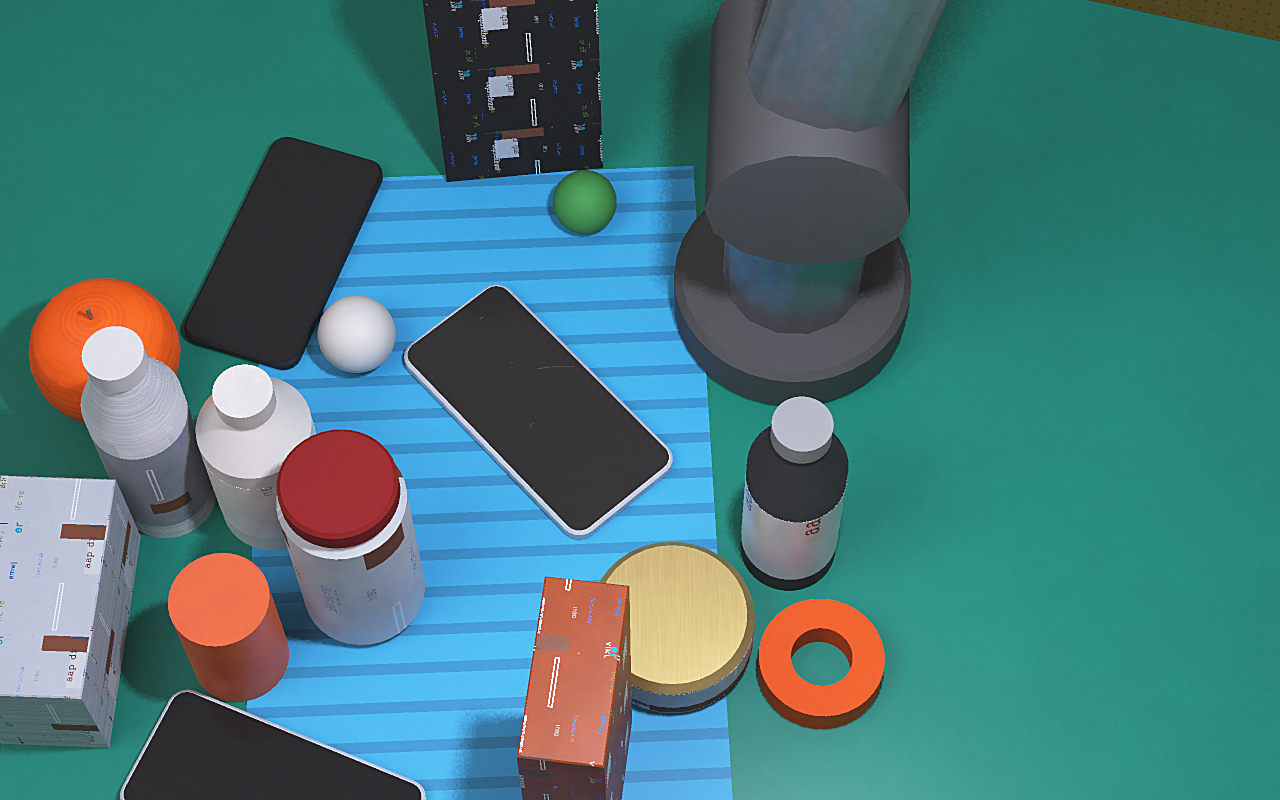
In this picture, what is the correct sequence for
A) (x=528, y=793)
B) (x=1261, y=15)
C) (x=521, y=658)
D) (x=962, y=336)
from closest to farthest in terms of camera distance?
(x=528, y=793) → (x=521, y=658) → (x=962, y=336) → (x=1261, y=15)

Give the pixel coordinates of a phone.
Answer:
(538, 411)

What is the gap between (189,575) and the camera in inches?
48.38

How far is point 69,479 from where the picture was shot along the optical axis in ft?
4.135

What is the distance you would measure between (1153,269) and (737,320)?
0.811 ft

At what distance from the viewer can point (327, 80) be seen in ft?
4.799

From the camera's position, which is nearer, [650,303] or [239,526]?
[239,526]

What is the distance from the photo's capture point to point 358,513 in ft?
3.869

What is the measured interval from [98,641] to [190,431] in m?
0.116

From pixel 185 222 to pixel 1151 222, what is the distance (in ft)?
1.822

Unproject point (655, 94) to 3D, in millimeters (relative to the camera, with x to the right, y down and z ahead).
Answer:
(9, -181, 1457)

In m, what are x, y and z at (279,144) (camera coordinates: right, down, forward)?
(-0.209, -0.148, 1.430)

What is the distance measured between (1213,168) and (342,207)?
1.657 ft

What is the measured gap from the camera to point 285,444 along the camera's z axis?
124.0 centimetres

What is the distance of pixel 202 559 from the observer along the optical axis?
1.233 meters

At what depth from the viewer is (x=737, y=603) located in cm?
126.6

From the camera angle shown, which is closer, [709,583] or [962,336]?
[709,583]

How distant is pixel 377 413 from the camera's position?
1357mm
